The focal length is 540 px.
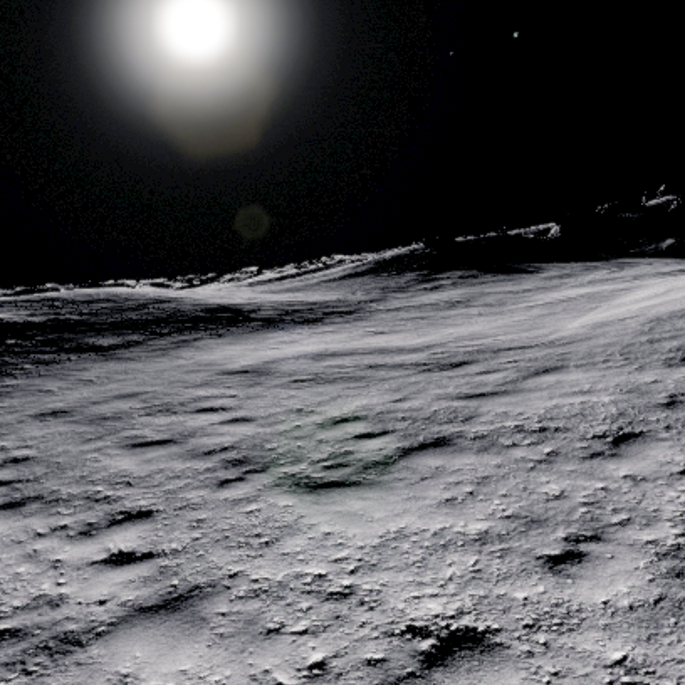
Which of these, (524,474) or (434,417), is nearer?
(524,474)

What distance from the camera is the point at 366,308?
984 inches

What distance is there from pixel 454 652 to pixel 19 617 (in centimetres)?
354

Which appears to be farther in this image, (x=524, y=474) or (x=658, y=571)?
(x=524, y=474)

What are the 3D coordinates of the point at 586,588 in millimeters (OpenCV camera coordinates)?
(1653, 1679, 4283)

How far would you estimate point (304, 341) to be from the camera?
59.1ft

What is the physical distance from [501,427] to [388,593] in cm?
401

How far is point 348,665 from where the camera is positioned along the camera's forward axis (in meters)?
3.70

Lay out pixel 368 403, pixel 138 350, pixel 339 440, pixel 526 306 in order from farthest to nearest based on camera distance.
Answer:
pixel 526 306 → pixel 138 350 → pixel 368 403 → pixel 339 440

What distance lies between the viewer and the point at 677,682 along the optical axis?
11.1ft

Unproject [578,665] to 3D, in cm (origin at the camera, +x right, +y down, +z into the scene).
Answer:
(130, 182, 356)

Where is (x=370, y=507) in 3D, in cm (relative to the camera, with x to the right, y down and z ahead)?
(24, 171, 602)

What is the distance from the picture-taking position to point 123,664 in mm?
3871

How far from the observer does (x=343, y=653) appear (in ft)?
12.5

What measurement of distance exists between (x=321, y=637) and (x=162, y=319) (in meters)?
21.6

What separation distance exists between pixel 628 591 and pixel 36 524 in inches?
241

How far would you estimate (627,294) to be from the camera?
62.2 ft

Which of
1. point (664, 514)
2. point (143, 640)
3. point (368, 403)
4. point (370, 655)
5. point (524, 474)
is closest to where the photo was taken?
point (370, 655)

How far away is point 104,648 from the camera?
13.3 ft

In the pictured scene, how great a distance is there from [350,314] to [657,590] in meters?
19.4

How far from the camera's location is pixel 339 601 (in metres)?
4.37

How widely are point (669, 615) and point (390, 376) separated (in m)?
8.50

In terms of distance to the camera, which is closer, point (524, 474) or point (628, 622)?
point (628, 622)
